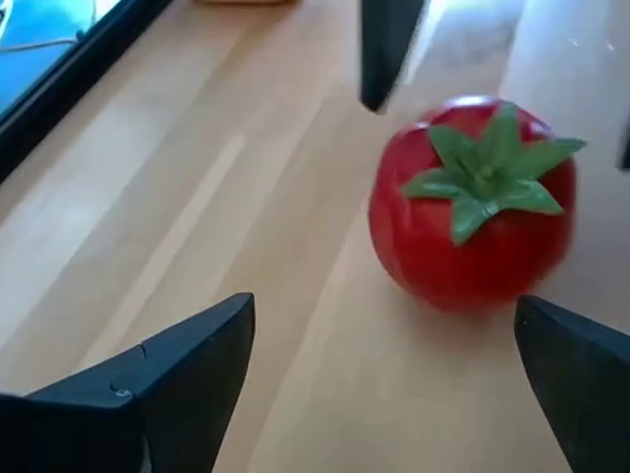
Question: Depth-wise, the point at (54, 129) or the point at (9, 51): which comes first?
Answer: That's the point at (54, 129).

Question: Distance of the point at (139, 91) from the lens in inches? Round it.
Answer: About 12 inches.

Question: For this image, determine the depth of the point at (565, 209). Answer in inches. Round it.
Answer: About 5 inches.

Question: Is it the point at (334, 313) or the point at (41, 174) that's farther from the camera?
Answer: The point at (41, 174) is the more distant one.

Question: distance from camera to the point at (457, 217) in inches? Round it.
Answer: Depth: 5 inches.

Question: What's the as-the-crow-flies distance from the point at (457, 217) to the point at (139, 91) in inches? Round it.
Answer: Just about 11 inches.

